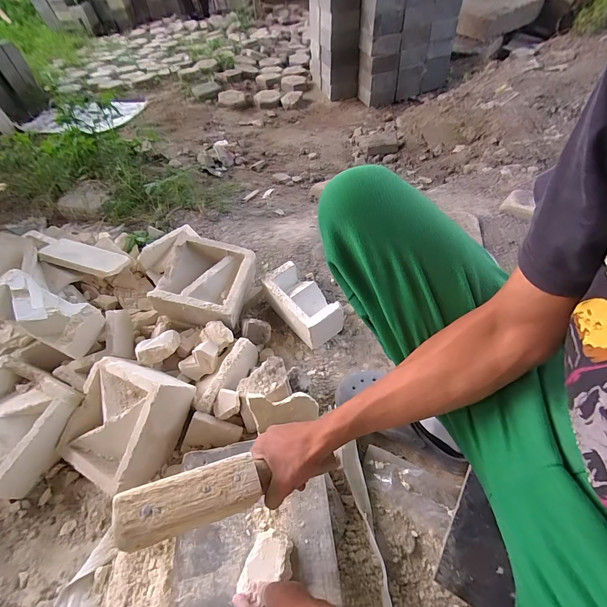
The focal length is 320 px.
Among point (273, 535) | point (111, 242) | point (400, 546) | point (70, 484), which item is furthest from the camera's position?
point (111, 242)

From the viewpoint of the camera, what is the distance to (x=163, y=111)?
2009 millimetres

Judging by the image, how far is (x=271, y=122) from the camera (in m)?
2.132

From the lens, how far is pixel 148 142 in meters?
1.618

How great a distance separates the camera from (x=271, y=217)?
125.8 cm

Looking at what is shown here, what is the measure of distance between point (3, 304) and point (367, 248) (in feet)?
2.419

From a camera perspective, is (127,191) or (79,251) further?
(127,191)

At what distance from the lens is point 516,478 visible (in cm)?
30.6

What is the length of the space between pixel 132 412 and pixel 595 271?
66.0 cm

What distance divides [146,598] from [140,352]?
15.81 inches

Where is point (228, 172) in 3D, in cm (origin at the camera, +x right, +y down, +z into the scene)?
(-41.2, -71.8, 175.2)

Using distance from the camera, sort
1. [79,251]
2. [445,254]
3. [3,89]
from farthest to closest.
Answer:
[3,89]
[79,251]
[445,254]

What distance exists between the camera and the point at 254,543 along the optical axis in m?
0.463

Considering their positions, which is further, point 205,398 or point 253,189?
point 253,189

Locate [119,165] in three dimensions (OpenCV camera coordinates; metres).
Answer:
(-0.699, -0.523, 1.209)

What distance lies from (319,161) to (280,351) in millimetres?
1382

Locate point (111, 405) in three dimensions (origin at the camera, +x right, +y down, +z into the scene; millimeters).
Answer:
(-367, 195, 609)

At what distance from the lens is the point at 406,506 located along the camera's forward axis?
54.0cm

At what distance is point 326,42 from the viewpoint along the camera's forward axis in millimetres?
2207

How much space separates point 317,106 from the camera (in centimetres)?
227.4

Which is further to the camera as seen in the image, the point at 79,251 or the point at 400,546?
the point at 79,251

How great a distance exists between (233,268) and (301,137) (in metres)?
1.589

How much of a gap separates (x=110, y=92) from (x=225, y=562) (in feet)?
9.290
